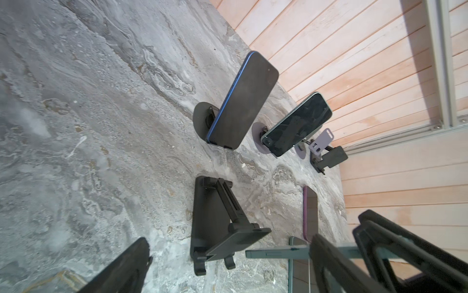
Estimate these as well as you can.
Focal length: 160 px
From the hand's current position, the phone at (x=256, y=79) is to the right.
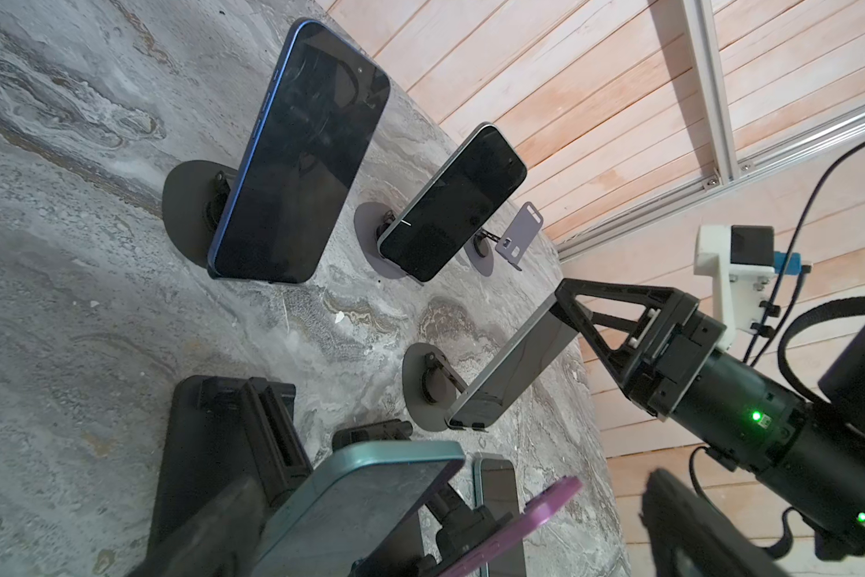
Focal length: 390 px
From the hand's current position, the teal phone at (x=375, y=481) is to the left.
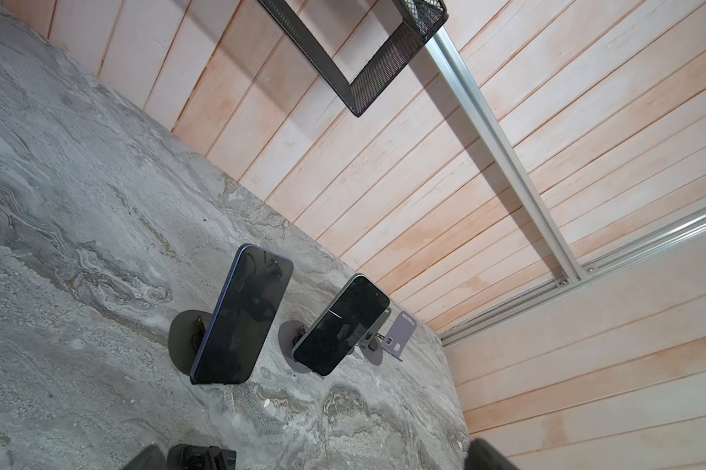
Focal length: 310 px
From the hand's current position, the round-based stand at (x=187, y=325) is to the left.
